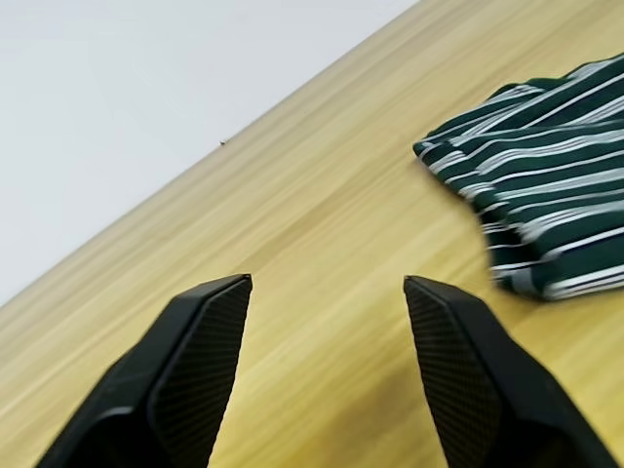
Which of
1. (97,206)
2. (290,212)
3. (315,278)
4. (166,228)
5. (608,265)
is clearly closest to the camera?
(608,265)

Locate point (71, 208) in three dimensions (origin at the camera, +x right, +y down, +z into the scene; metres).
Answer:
(-0.512, -0.095, 0.619)

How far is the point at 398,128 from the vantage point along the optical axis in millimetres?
346

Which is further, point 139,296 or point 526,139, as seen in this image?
point 139,296

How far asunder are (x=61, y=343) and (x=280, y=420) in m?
0.352

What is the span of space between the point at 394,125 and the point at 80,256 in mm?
653

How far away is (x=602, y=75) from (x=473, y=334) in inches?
11.07

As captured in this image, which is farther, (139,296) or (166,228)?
(166,228)

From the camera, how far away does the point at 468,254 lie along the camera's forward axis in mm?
181

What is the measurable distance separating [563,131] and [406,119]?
0.176 meters

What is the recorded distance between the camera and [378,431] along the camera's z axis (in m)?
0.140

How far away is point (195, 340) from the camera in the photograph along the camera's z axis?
2.47 inches

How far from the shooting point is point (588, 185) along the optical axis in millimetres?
165

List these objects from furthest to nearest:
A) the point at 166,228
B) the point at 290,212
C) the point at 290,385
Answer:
the point at 166,228, the point at 290,212, the point at 290,385

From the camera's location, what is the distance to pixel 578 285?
13.6cm

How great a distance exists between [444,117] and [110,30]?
59.4 cm

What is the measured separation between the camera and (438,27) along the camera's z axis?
54.1cm

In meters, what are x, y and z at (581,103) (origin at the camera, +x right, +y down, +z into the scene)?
(0.194, -0.109, 0.213)

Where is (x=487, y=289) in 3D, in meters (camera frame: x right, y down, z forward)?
(0.093, 0.019, 0.160)

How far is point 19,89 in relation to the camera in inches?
19.75

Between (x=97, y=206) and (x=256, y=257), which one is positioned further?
(x=97, y=206)

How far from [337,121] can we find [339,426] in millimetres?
425

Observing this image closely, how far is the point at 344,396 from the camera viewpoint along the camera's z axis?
15.8 cm
